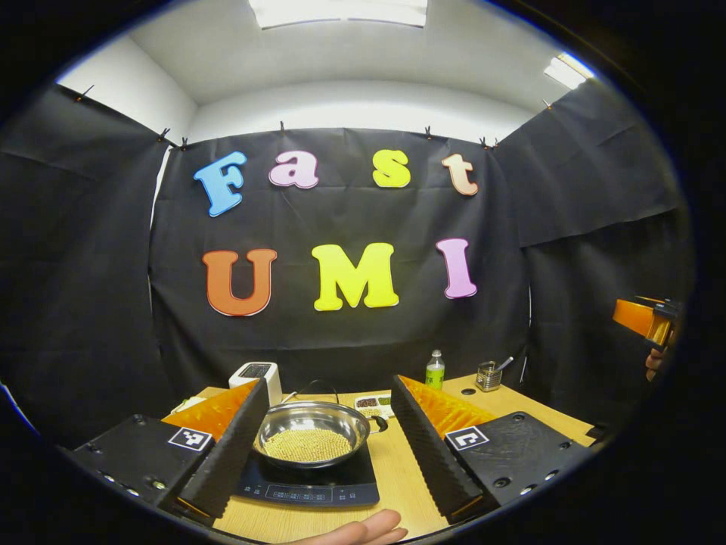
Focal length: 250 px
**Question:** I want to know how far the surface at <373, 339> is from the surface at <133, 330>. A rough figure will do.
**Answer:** 98 centimeters

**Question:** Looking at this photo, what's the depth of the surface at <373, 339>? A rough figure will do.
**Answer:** 93 centimeters

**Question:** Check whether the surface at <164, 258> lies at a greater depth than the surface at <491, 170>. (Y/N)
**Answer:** N

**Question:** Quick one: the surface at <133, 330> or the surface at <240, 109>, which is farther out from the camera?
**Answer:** the surface at <240, 109>

